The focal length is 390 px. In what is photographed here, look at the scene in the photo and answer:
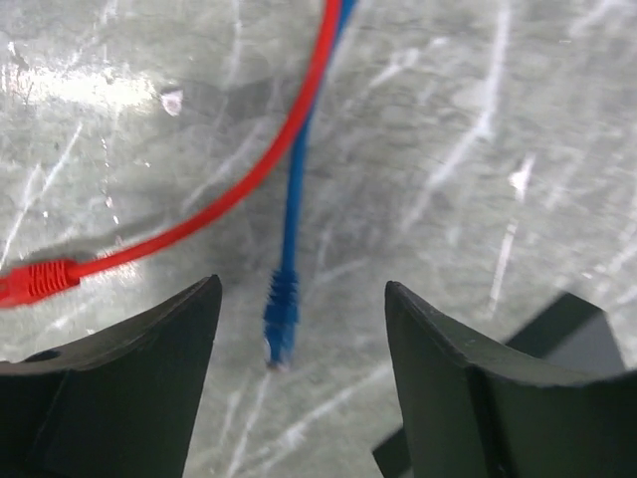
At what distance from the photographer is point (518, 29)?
0.600 ft

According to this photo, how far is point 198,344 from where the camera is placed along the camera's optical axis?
12.2 centimetres

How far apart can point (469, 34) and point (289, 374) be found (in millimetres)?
188

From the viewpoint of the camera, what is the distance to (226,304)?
0.604 feet

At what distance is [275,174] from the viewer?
6.78 inches

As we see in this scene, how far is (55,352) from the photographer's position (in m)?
0.079

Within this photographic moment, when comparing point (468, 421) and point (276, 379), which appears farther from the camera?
point (276, 379)

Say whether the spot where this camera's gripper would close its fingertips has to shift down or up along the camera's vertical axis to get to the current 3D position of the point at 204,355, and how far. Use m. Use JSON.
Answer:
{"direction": "down", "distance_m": 0.020}

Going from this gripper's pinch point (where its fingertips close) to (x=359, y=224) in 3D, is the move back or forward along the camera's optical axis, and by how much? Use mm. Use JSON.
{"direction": "forward", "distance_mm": 41}

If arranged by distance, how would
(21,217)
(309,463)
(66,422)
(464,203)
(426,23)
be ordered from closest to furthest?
(66,422) → (21,217) → (426,23) → (464,203) → (309,463)

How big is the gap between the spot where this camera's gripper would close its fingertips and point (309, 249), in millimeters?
40

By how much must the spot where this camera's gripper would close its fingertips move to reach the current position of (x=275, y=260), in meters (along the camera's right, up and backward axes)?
(-0.014, 0.009, -0.035)

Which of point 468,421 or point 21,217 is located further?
point 21,217

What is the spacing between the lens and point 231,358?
0.193m

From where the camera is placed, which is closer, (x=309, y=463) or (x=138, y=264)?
(x=138, y=264)

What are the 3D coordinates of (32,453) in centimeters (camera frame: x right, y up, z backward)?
(-4.2, -3.1, -5.7)

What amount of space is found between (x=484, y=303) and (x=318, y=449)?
0.130 m

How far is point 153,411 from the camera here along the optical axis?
3.57 inches

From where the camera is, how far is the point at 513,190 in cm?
21.0

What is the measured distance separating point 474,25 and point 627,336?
244 mm

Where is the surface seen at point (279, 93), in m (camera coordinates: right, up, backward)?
(-0.016, 0.062, -0.162)

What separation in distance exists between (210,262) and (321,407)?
107 mm

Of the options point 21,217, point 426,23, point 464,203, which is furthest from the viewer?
point 464,203

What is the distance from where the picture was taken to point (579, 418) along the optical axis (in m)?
0.043

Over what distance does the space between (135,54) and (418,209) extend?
0.463ft

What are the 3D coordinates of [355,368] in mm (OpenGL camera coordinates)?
(22, -71, -216)

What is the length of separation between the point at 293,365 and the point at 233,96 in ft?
0.442
